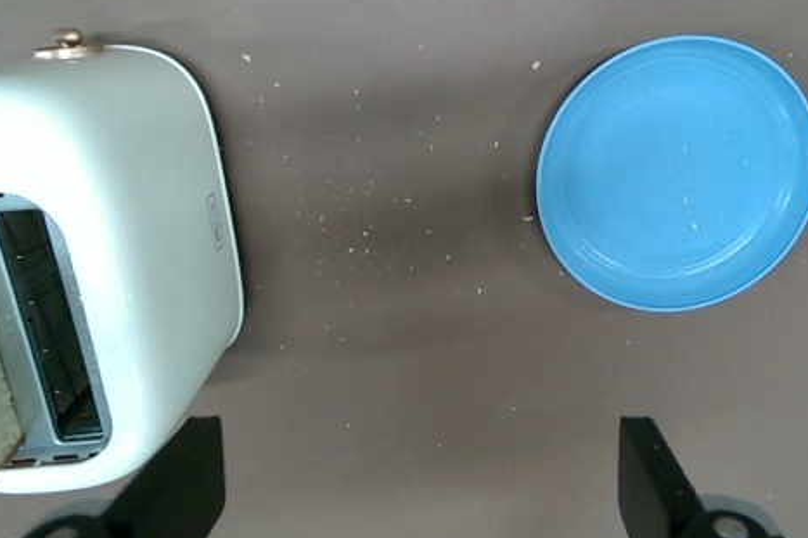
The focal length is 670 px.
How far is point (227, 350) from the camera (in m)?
0.517
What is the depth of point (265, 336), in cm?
51.5
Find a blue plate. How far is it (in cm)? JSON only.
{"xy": [680, 161], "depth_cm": 47.7}
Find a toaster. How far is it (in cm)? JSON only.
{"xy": [70, 160], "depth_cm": 31.3}
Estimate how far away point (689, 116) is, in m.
0.468
